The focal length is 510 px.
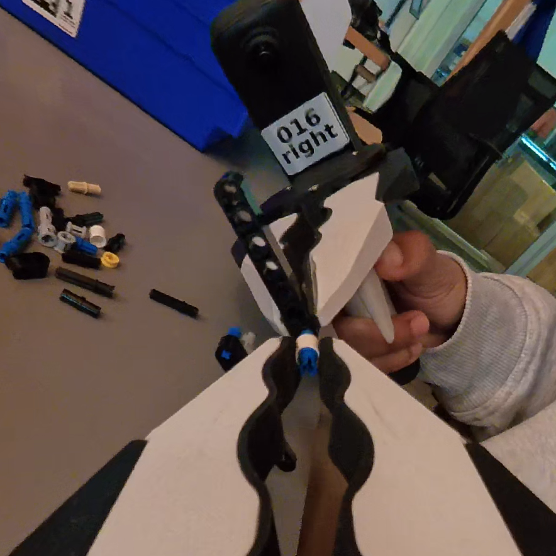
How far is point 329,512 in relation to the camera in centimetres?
20.4

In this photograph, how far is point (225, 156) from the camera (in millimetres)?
467

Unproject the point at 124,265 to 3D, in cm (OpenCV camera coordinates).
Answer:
(-7.4, -0.1, 26.3)

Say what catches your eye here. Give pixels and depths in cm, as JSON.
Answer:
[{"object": "blue-and-white pin", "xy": [305, 352], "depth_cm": 13.8}]

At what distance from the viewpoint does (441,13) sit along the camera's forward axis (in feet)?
16.411

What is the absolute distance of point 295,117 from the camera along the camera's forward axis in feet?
0.936

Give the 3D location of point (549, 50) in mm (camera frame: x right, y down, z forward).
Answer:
(2506, -1964, 5031)

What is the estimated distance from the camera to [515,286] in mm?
330

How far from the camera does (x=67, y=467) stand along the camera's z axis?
159 mm

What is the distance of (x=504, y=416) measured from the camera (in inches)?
12.70

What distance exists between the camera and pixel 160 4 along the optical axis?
0.399m
